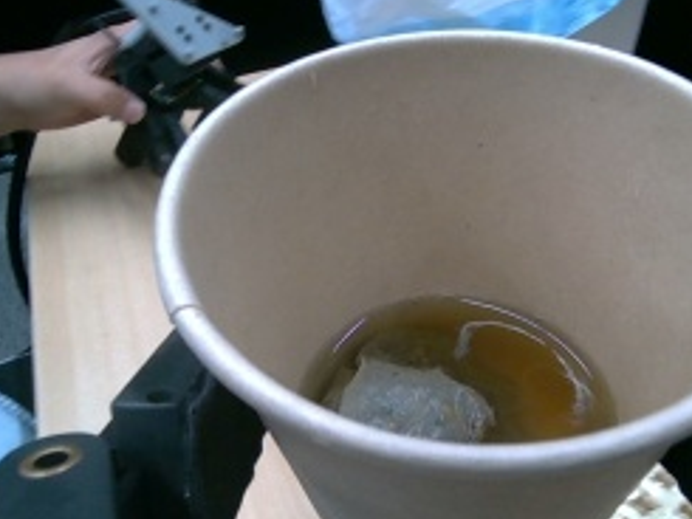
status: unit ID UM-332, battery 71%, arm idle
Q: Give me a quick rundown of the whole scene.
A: A large paper cup with some brown liquid and a tea bag at the bottom fills most of the view, with a black gripper part beside it. Behind it is a light wood surface, where a hand is holding a black device with a metal plate. There's also something blue and white at the top, against a dark background.
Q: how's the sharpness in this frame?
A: A bit soft and low-res
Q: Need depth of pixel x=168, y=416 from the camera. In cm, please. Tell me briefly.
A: That's 7.0 centimeters.
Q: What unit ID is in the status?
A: The unit ID is UM-332.
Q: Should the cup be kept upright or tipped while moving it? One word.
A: Upright
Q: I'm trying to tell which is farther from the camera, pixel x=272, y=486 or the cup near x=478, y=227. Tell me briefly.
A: Pixel x=272, y=486 is farther.
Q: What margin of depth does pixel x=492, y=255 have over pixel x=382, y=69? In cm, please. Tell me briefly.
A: Approximately 3.7 centimeters.
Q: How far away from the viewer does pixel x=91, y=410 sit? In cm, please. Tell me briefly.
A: 34.8 centimeters or so.
